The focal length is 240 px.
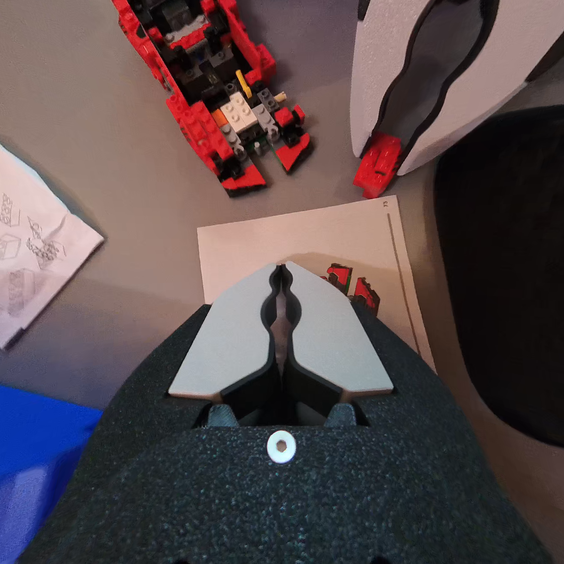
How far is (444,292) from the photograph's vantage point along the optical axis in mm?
140

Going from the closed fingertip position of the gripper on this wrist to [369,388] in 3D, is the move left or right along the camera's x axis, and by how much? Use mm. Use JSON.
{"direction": "right", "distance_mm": 24}

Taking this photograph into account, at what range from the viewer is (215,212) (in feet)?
0.511

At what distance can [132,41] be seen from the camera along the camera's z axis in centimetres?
15.0

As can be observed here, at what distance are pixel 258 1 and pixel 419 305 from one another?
24.3cm

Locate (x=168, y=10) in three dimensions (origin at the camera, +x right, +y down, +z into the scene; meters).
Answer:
(-0.073, -0.175, 0.152)

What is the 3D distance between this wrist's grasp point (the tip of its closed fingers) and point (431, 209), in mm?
100

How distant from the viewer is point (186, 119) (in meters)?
0.138

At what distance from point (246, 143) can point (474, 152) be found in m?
0.132

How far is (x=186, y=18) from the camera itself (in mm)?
154

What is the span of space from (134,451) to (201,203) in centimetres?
13.9

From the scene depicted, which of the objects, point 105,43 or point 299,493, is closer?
point 299,493

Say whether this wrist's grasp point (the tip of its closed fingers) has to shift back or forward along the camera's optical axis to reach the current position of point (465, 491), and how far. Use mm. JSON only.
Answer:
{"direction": "back", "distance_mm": 101}

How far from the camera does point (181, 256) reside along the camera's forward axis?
15.4 cm

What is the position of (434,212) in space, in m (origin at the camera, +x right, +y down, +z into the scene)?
(0.094, -0.043, 0.146)

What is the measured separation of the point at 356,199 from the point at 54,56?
0.824 feet

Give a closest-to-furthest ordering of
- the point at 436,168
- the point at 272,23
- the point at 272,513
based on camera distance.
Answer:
1. the point at 272,513
2. the point at 436,168
3. the point at 272,23

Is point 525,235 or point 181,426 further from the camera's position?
point 525,235

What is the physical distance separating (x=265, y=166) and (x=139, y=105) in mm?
105

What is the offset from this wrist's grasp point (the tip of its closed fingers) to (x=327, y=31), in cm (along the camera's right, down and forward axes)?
(3.3, -16.8, 2.3)

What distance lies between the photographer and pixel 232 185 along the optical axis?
149mm

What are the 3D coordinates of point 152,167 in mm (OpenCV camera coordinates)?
(-89, -79, 163)

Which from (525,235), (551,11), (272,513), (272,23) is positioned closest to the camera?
(272,513)

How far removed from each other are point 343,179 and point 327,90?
0.216 feet

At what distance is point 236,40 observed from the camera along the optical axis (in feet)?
0.505

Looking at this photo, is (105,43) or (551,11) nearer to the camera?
(551,11)

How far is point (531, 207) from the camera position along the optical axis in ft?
0.409
